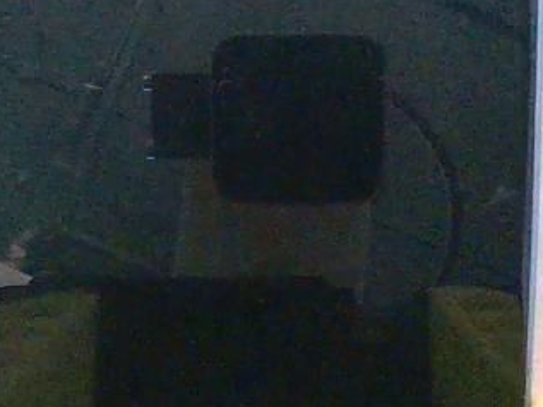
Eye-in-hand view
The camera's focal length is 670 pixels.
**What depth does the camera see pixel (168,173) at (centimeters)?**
8.6 cm.

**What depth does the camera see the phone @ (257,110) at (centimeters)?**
8.5 cm.

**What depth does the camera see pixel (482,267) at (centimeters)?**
8.8 cm.

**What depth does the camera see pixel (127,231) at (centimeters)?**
8.6 cm.

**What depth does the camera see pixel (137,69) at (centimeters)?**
8.4 cm.

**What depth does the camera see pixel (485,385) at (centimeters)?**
8.9 cm.

